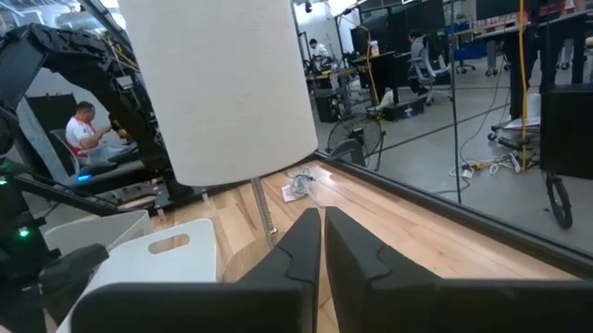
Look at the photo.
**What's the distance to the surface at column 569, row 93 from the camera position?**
around 1841 mm

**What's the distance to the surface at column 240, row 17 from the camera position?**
around 232 mm

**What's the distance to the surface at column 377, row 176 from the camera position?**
around 593 mm

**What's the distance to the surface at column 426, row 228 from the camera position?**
around 421 mm

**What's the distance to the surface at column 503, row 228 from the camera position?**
around 361 mm

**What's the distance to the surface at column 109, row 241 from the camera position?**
around 539 mm

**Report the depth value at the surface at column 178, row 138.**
around 264 mm

